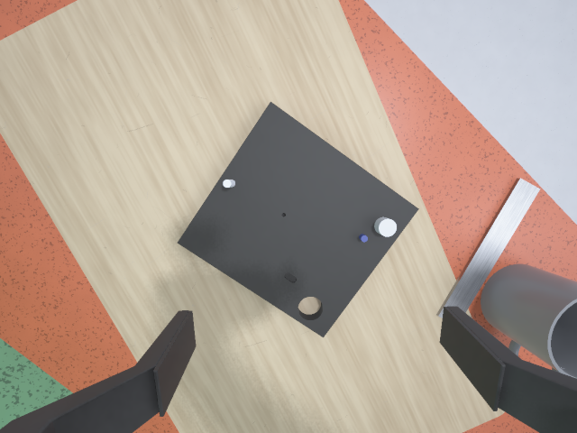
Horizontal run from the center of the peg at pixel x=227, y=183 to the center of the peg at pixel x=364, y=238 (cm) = 15.5
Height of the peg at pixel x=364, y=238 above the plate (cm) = 0.9
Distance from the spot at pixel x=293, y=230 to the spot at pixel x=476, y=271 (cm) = 22.2
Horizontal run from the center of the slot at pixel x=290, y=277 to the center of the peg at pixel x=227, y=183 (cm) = 12.3
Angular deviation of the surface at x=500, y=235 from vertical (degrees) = 90
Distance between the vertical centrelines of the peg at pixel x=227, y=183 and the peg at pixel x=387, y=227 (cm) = 17.2
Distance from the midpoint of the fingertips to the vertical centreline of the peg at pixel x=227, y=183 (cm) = 8.3
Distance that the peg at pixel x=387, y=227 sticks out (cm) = 1.5
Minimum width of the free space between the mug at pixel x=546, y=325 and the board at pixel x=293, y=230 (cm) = 12.8
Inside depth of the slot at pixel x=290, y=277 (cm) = 0.3
